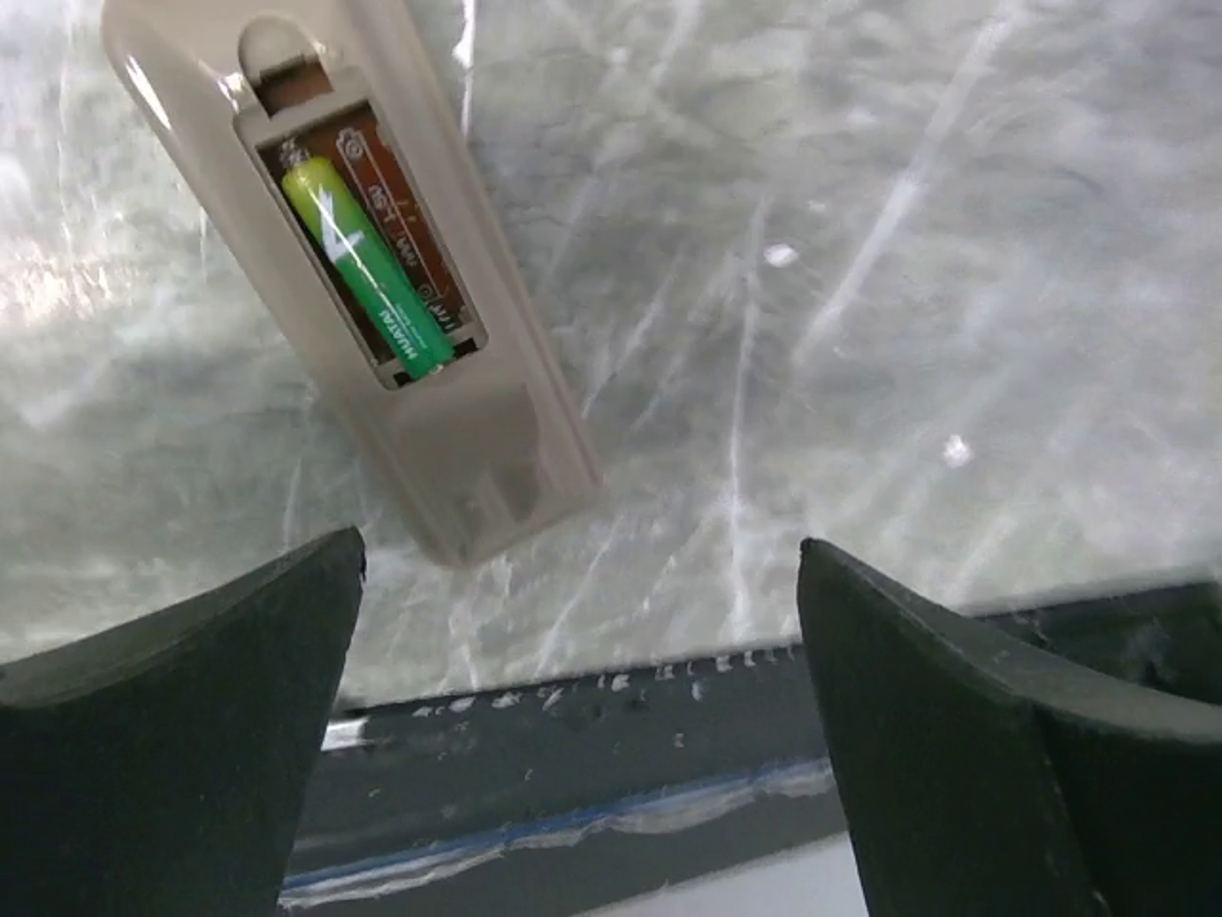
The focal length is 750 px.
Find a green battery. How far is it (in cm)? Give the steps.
Position in the image: (312, 182)
Endpoints: (284, 143), (435, 369)
Size in the image = √((435 - 284)² + (369 - 143)²) = 272 px
Actual size ≈ 4.8 cm
Depth = focal length × actual size / size in the image = 750 × 4.8 / 272 = 13.2 cm
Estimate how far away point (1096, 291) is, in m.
0.25
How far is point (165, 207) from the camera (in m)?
0.14
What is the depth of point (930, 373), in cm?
23.6
